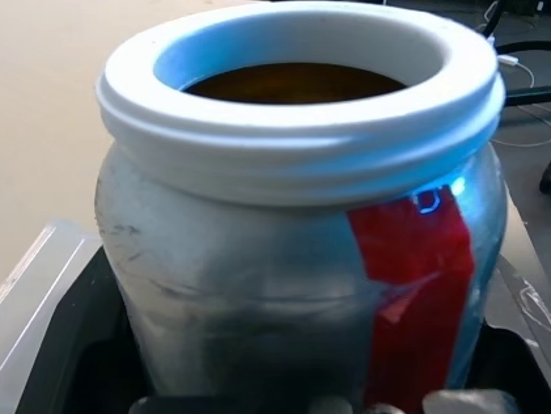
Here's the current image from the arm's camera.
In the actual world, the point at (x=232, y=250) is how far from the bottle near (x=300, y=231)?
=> 9 millimetres
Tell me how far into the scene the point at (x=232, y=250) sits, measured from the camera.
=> 63 millimetres
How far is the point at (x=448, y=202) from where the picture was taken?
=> 66 millimetres
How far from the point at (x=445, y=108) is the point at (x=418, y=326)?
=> 29 millimetres
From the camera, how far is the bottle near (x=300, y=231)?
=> 62 millimetres
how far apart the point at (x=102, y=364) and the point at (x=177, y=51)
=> 51 millimetres
